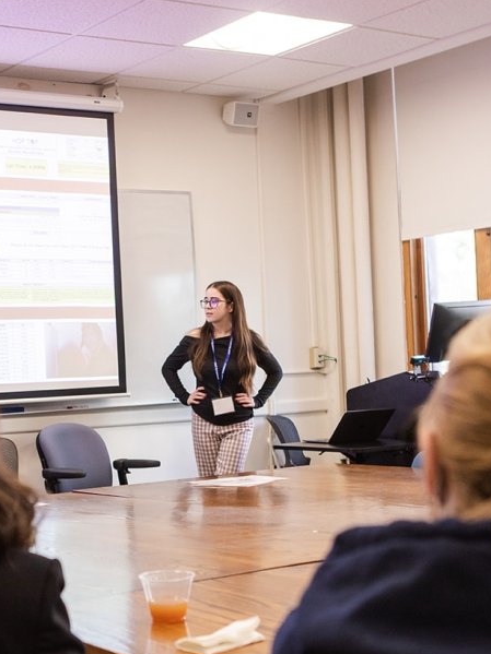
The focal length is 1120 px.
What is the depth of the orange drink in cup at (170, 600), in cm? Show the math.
Edges: (138, 578), (194, 578)
True size ~ 8.8 cm
Size in the image = 194 - 138 = 56 px
Depth = focal length * true size / size in the image = 1120 * 8.8 / 56 = 176.0 cm
